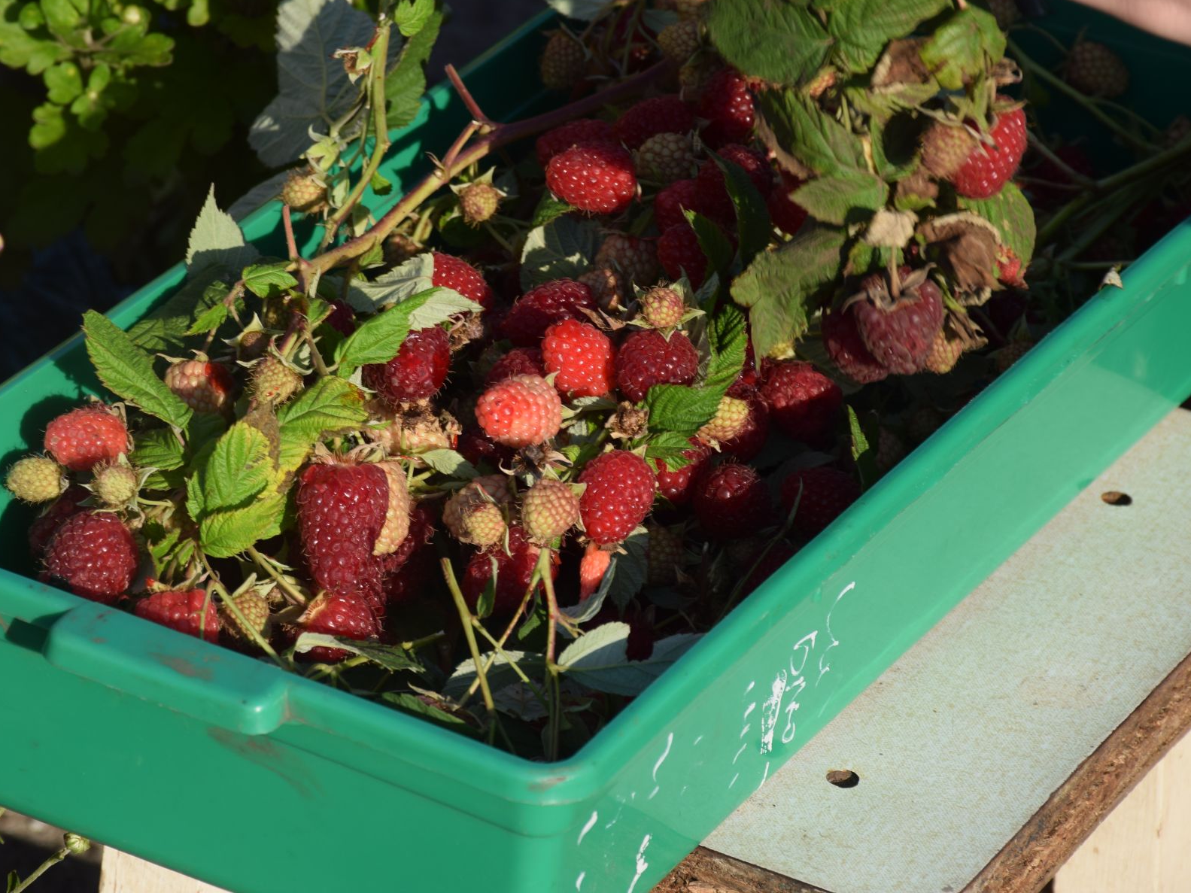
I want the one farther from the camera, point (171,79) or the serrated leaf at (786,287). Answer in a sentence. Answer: That's point (171,79).
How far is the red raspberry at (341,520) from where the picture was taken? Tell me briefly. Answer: Maybe 19.8 inches.
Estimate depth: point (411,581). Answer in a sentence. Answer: I'd estimate 21.3 inches.
